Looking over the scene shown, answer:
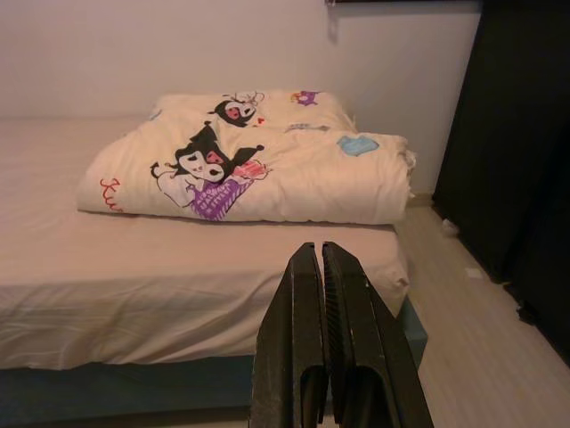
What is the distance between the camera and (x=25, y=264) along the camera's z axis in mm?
627

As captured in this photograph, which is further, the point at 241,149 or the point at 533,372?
the point at 533,372

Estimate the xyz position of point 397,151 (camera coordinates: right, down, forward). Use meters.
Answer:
(0.227, -0.118, 0.718)

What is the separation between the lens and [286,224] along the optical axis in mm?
696

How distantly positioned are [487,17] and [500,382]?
1.062m

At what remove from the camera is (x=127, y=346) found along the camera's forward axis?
2.056 ft

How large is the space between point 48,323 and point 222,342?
11.26 inches

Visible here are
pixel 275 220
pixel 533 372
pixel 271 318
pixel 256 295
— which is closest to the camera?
pixel 271 318

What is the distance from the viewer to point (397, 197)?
2.143ft

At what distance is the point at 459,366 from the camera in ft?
3.225

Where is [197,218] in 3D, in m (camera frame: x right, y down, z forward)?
(-0.171, 0.016, 0.717)

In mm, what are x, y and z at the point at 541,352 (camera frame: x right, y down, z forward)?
(720, 396, 1005)

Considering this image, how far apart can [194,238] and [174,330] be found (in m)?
0.163

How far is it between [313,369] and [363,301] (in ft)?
0.069

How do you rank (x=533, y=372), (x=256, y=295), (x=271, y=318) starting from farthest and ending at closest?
(x=533, y=372) → (x=256, y=295) → (x=271, y=318)

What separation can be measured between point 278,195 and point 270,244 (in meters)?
0.094

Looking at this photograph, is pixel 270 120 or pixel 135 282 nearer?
pixel 135 282

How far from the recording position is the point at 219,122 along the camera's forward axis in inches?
34.06

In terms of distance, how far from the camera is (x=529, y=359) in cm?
98.8

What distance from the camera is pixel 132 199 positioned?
27.89 inches

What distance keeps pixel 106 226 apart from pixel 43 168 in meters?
0.386

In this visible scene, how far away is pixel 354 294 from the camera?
0.083 metres

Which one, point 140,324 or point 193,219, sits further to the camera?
point 193,219
